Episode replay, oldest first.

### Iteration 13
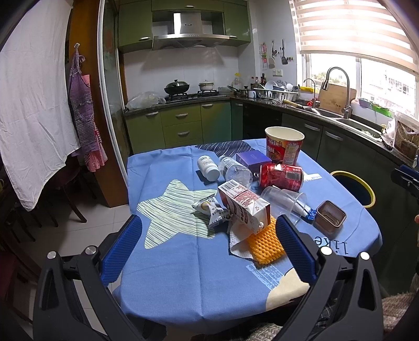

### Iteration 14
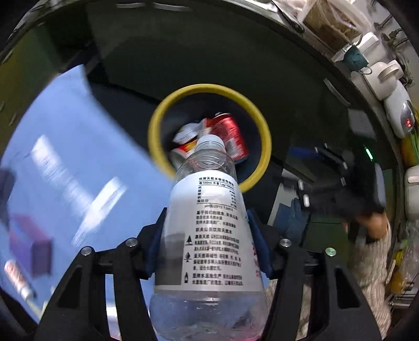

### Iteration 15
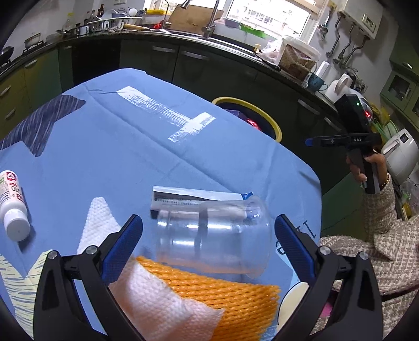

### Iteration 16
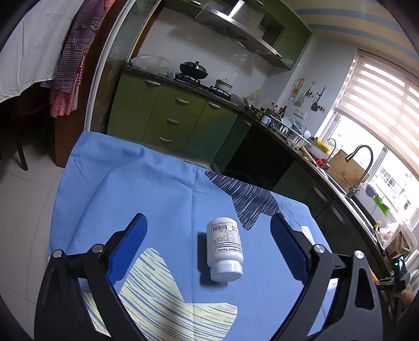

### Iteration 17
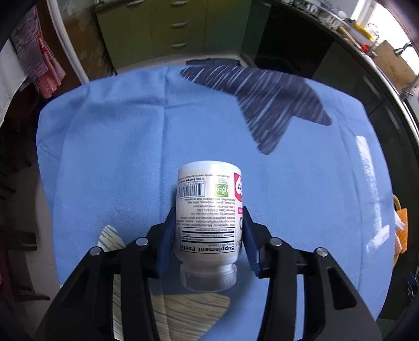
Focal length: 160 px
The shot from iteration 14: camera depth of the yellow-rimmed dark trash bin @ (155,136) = 28.7 centimeters
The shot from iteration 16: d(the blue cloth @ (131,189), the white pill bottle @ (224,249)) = 16.9 centimeters
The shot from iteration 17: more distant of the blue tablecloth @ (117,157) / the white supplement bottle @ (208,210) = The blue tablecloth
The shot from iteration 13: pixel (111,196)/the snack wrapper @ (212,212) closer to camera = The snack wrapper @ (212,212)
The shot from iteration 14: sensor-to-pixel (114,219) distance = 18.7 centimeters
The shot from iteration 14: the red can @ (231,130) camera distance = 35.4 centimeters
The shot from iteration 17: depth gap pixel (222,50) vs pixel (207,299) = 118.5 centimeters
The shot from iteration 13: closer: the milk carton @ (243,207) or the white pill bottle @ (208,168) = The milk carton
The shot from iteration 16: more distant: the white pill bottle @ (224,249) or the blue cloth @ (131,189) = The blue cloth
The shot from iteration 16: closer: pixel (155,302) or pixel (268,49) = Pixel (155,302)
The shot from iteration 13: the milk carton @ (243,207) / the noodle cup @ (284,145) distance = 28.0 centimeters
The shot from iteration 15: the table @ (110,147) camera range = 19.7 centimeters
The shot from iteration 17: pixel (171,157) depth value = 16.0 centimeters
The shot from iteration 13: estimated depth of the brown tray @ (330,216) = 28.7 centimeters
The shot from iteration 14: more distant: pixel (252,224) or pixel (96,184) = Pixel (96,184)
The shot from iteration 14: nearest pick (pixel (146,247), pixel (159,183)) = Pixel (146,247)
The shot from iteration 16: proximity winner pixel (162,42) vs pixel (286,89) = Pixel (162,42)
